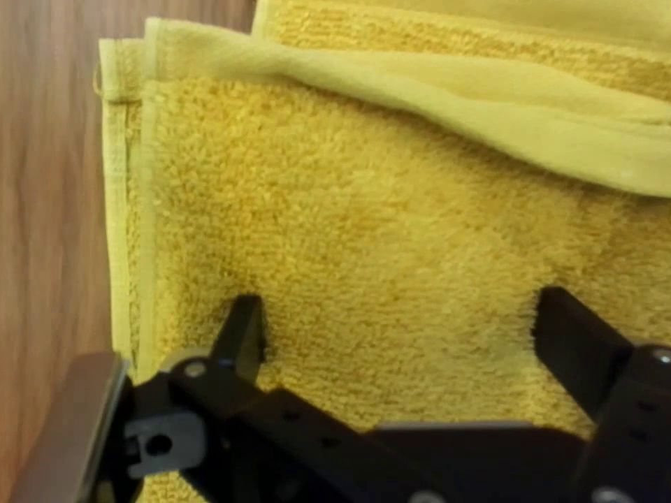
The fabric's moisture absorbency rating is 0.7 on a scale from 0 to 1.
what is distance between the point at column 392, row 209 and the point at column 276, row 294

4.4 centimeters.

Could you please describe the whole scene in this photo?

A yellow, fluffy-textured towel lies folded on a brown wood-grain surface. The black jaws of a gripper reach in from the bottom of the view, over the towel.

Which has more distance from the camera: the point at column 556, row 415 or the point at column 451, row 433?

The point at column 556, row 415.

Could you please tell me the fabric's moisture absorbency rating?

0.7 on a 0 to 1 scale.

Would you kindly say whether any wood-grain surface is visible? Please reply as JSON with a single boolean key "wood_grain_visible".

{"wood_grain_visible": true}

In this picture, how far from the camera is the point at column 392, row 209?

15.4 centimeters.

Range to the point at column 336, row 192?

15.2 centimeters.

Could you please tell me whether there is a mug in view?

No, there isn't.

